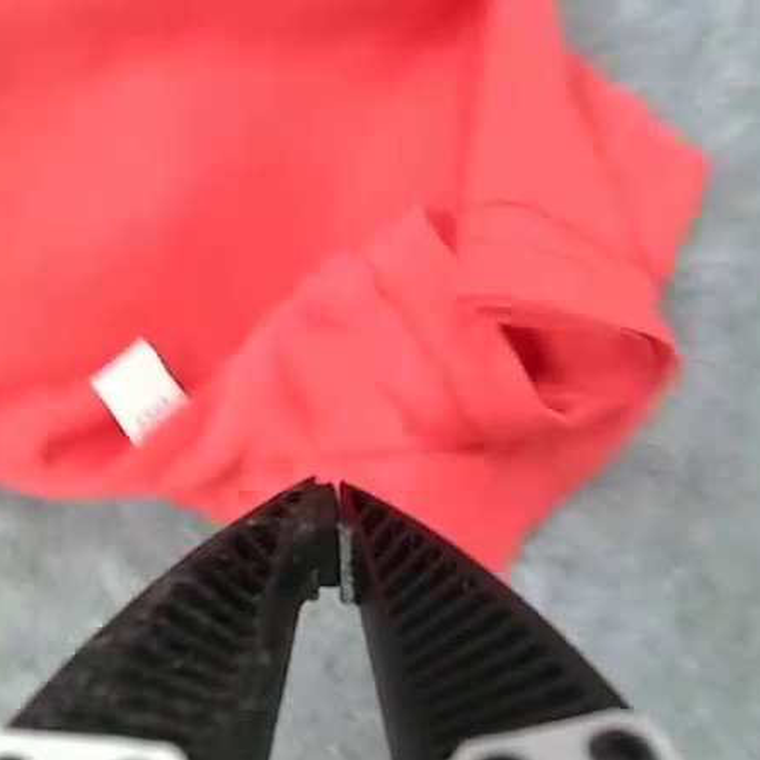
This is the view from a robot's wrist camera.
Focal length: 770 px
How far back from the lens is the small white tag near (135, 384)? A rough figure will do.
7 in
